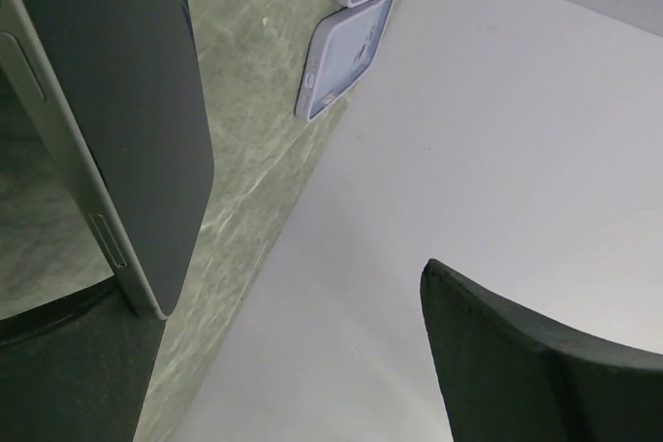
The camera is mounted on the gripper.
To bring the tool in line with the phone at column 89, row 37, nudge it left.
